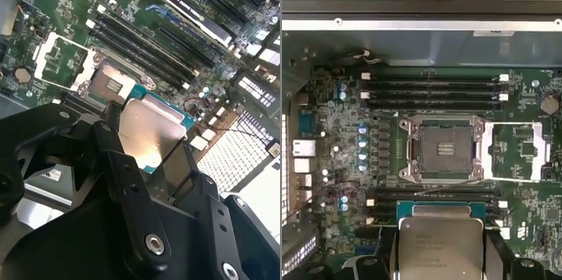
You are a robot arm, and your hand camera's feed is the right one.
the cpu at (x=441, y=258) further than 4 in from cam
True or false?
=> True
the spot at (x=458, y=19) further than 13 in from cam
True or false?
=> False
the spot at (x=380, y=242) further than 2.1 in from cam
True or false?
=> True
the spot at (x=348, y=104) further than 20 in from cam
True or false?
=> False
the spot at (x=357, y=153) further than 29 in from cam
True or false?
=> False
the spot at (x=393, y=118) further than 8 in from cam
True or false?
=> True
